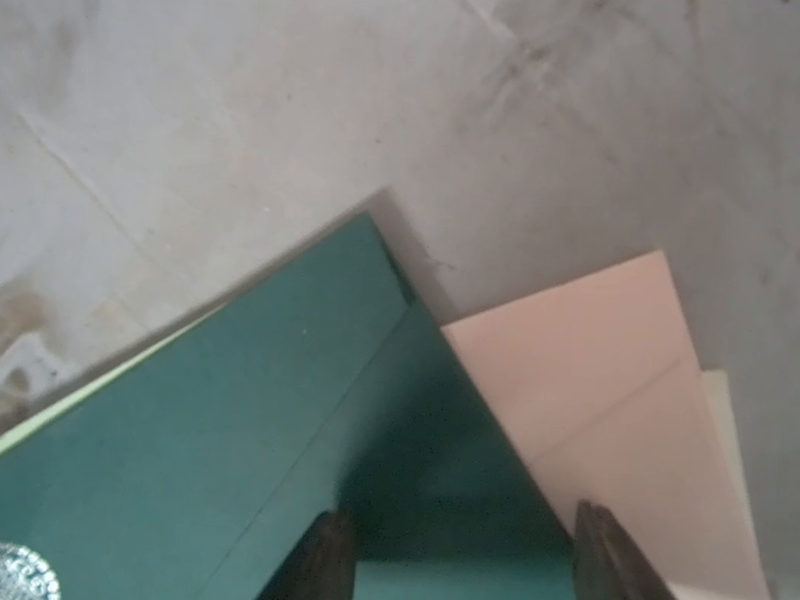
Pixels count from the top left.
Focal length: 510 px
If my eyes are on the green envelope at (311, 404) and I'm where the camera is, should I glance left or right to spot the cream envelope at (618, 423)? right
Counting the cream envelope at (618, 423) and the green envelope at (311, 404), how many lie further right in the image than the green envelope at (311, 404): one or none? one
